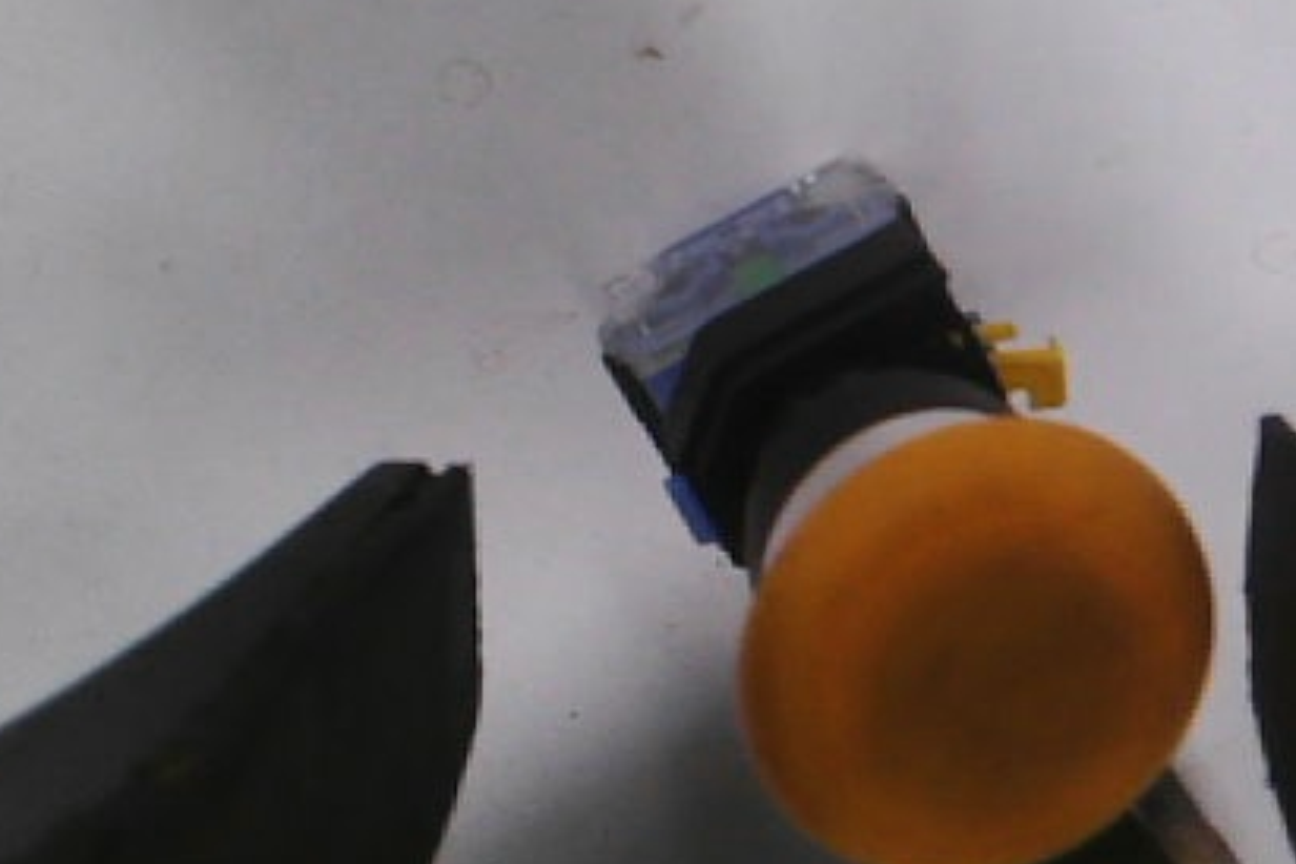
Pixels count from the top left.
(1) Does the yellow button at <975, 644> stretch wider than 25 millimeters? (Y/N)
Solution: Y
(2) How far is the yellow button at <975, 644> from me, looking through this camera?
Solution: Around 11.6 centimeters
